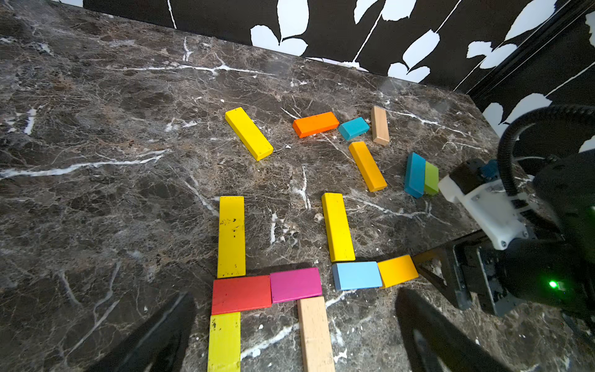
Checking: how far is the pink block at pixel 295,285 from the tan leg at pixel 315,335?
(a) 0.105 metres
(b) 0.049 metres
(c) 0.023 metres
(b) 0.049 metres

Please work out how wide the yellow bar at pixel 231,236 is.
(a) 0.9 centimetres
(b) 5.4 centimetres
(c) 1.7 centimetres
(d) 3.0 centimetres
(d) 3.0 centimetres

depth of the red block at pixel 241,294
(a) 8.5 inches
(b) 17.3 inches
(a) 8.5 inches

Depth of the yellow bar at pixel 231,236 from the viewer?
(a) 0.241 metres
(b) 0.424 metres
(a) 0.241 metres

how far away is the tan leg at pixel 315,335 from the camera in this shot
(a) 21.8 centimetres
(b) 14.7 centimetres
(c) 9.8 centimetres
(a) 21.8 centimetres

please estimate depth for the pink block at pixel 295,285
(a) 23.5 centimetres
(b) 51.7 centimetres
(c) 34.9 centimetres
(a) 23.5 centimetres

